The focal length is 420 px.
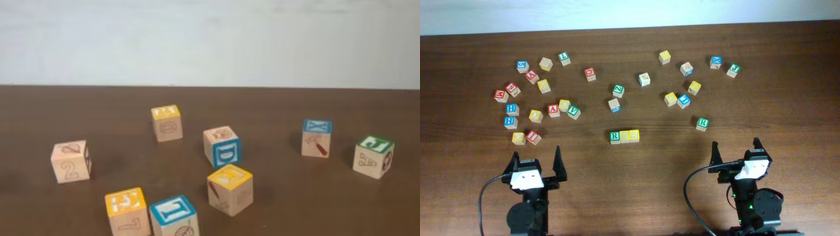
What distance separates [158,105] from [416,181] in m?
0.350

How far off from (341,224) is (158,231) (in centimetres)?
15.5

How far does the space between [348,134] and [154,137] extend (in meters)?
0.234

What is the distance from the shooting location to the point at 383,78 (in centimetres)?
58.7

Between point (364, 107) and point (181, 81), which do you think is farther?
point (181, 81)

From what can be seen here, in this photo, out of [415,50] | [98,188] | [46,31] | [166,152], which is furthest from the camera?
[46,31]

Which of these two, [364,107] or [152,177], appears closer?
[152,177]

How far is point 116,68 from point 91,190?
26.7 centimetres

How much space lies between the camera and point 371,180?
40.0 cm

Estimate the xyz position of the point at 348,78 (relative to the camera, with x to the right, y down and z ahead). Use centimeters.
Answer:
(20.4, -5.9, 59.6)

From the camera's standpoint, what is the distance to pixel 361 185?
39.3 centimetres

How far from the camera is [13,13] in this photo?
0.631 metres

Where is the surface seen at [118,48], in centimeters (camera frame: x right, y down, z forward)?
(-13.1, -10.0, 63.1)

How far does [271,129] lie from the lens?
1.663ft

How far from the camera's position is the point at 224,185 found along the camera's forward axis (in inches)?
14.27

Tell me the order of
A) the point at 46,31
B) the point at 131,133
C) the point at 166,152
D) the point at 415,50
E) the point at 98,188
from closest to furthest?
the point at 98,188 < the point at 166,152 < the point at 131,133 < the point at 415,50 < the point at 46,31

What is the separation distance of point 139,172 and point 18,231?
121mm

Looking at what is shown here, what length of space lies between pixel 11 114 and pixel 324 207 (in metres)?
0.440

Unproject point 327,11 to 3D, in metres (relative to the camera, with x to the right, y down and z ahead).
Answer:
(0.161, -0.145, 0.558)

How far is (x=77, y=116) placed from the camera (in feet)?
1.878

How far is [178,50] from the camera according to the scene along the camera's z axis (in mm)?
618

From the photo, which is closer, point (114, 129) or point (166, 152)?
point (166, 152)

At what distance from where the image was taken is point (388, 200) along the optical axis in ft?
1.212
